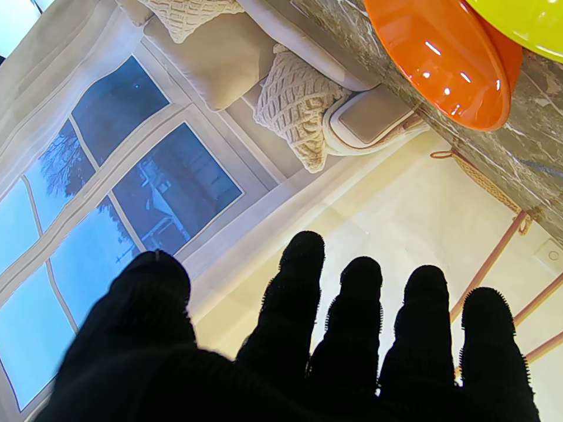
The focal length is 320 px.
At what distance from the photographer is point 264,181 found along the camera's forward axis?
57.8cm

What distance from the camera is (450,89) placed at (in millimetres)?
243

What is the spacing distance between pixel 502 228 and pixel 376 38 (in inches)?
12.69

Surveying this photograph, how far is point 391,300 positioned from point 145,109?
0.62m

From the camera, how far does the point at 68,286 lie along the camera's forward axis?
0.67 metres

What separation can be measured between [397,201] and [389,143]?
10.4 cm

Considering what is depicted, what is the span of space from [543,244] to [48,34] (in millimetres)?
1112

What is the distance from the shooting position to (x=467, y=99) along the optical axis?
234 millimetres

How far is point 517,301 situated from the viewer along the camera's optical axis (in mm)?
398

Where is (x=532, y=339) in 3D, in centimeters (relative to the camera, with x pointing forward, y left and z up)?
(37.9, -32.8, -16.8)

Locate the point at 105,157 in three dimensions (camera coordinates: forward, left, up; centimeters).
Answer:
(71.9, 36.5, 11.2)

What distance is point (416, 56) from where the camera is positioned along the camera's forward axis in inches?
9.94

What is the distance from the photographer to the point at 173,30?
75.2 centimetres

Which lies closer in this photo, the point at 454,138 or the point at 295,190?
the point at 454,138

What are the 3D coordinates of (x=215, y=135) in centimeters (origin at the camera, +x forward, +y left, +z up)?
(63.8, 12.4, 14.6)

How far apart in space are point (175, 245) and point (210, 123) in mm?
243

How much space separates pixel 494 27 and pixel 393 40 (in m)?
0.11

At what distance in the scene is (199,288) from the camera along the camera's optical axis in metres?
0.55

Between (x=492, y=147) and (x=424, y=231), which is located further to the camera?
(x=424, y=231)

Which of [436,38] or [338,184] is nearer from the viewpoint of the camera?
[436,38]

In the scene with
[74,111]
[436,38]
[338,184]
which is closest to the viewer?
[436,38]

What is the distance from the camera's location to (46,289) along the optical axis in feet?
2.29

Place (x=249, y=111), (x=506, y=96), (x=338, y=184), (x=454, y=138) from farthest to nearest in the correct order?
(x=249, y=111), (x=338, y=184), (x=454, y=138), (x=506, y=96)
